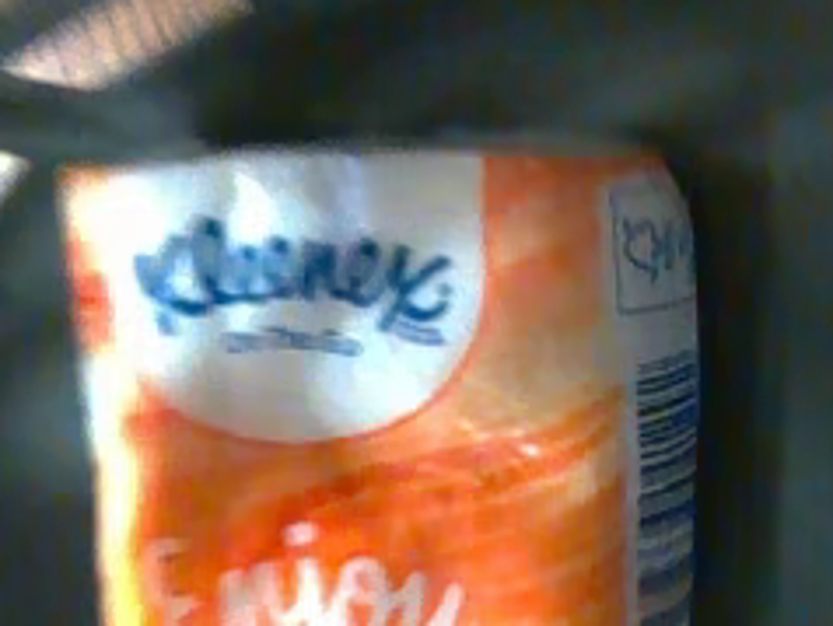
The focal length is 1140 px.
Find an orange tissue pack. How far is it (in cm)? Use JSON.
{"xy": [390, 323], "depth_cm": 9.6}
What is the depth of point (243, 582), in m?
0.10
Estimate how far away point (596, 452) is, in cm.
9.8
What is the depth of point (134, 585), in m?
0.10
